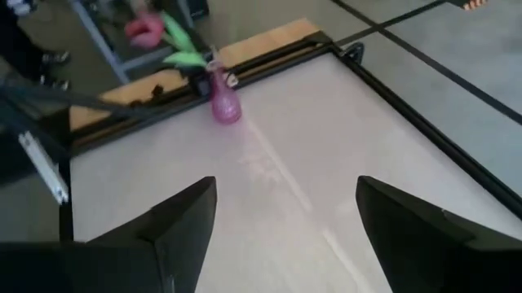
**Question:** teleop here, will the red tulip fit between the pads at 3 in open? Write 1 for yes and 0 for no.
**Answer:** 1

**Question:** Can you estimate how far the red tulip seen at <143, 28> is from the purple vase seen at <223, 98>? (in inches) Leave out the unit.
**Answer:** 9.5

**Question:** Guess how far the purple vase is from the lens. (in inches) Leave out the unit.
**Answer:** 23.1

